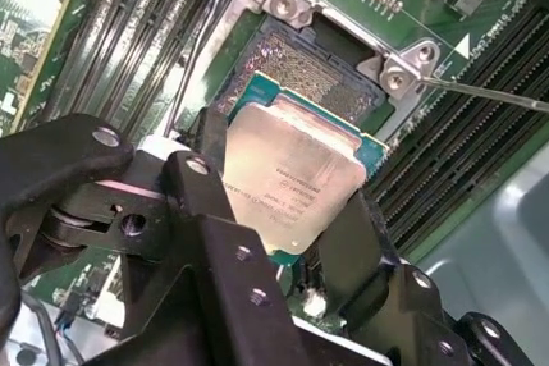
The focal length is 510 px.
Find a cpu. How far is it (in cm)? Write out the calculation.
Pixel: (291, 175)
Edges: (229, 114), (340, 211)
Apparent size = sqrt((340 - 229)**2 + (211 - 114)**2) = 147 px
True size ~ 4.4 cm
Distance from the camera = focal length * true size / apparent size = 510 * 4.4 / 147 = 15.3 cm
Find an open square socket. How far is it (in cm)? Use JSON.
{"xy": [330, 72], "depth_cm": 17.7}
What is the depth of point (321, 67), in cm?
17.6
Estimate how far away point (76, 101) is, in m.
0.184
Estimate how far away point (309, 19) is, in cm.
16.7
